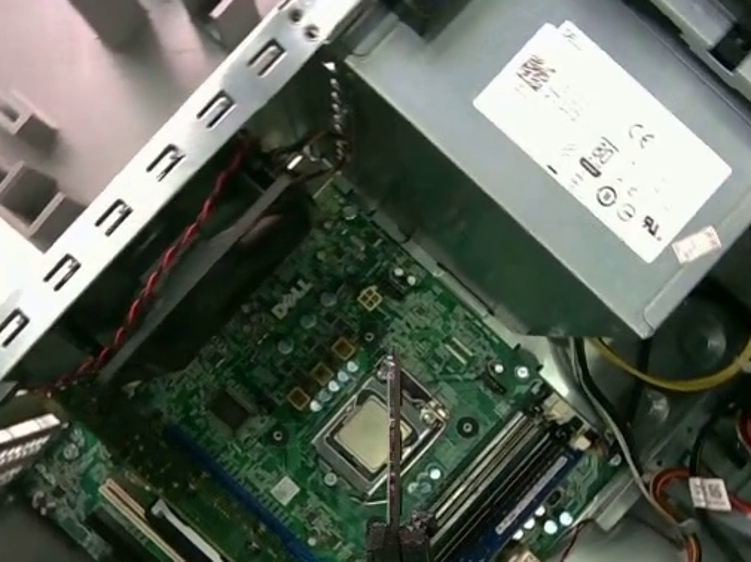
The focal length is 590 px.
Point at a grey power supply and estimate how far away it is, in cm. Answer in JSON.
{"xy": [573, 149], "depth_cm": 19.1}
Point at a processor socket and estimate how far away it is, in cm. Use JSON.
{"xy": [366, 439], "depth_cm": 32.3}
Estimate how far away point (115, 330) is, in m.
0.188
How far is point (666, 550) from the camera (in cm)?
34.5
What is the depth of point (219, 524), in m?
0.274
